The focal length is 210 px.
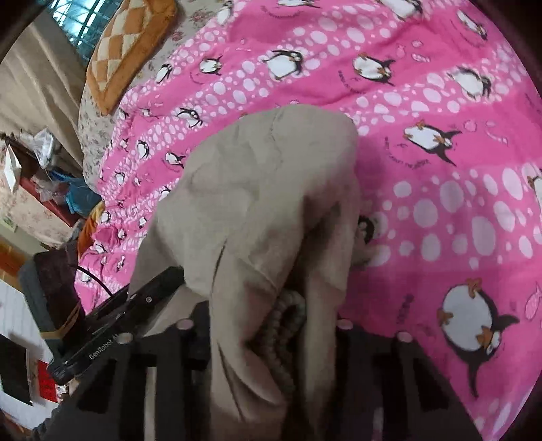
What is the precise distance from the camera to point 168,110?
304 millimetres

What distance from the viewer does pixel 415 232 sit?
96 millimetres

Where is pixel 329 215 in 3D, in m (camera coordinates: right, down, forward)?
(0.033, -0.008, 0.098)

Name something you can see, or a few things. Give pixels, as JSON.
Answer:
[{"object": "orange checked cushion", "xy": [129, 43]}, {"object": "beige garment", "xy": [254, 187]}, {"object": "cluttered shelf", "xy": [41, 163]}, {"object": "pink blanket", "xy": [439, 187]}]

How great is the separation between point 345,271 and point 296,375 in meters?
0.053

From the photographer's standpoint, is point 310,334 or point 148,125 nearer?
point 310,334

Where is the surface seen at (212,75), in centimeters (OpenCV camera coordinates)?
(-7.9, -24.5, 25.3)

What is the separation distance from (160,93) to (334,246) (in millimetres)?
397

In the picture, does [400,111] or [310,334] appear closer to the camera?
[310,334]

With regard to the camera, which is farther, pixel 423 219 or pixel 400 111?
pixel 400 111

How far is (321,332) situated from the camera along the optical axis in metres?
0.074

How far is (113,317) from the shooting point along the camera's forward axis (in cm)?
11.5

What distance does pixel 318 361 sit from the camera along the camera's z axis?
6.5cm

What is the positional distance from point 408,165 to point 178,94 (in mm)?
352

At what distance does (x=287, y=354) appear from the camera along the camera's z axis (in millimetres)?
76

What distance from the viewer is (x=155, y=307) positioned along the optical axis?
0.149m

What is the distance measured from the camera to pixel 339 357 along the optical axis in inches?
2.65

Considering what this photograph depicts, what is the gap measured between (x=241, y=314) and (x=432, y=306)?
90 millimetres
